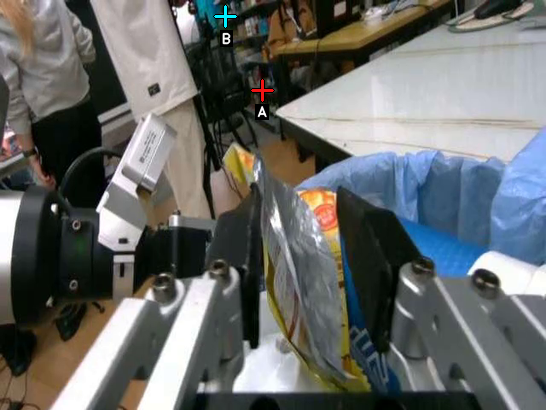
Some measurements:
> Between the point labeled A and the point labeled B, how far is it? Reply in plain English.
Straight line: 1.19 m.
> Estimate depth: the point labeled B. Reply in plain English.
Its depth is about 3.71 m.
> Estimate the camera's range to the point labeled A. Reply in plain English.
Roughly 3.17 m from the viewpoint.
